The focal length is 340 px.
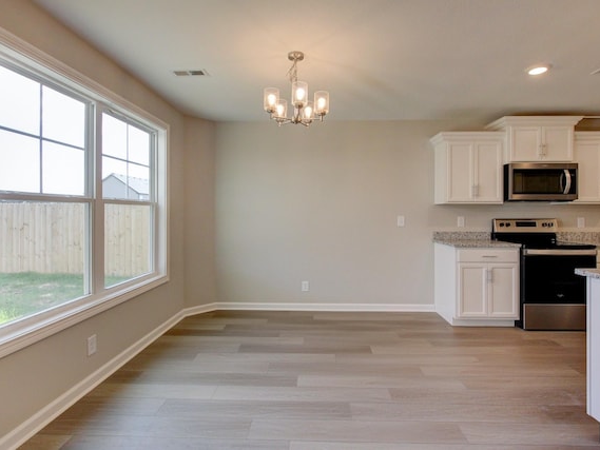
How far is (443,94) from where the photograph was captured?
10.9ft

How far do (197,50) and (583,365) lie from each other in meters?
3.89

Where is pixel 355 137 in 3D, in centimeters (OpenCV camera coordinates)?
(70, -110, 427)

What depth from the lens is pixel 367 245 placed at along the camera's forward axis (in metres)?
4.29

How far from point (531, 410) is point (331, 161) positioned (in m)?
3.10

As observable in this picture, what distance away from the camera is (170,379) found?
2.52m

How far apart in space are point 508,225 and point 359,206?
1812 millimetres

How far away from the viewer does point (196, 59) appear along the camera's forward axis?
263cm

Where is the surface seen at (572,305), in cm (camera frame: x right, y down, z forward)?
(287, 84, 357)

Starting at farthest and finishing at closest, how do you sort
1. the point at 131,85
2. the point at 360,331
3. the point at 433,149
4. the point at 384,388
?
the point at 433,149, the point at 360,331, the point at 131,85, the point at 384,388

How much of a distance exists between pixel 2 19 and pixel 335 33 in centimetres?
183

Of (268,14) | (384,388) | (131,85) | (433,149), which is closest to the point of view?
(268,14)

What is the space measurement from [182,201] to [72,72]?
1966 millimetres

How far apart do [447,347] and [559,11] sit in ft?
8.65

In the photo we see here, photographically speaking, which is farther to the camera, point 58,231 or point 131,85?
point 131,85

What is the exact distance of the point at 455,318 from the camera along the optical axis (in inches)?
146

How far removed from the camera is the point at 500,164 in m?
3.86

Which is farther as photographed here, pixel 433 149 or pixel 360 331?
pixel 433 149

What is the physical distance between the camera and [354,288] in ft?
14.1

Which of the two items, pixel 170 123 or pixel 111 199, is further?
pixel 170 123

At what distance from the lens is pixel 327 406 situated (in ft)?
7.12

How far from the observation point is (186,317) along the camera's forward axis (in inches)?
158

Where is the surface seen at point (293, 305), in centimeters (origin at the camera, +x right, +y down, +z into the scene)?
(-8, 102, 434)
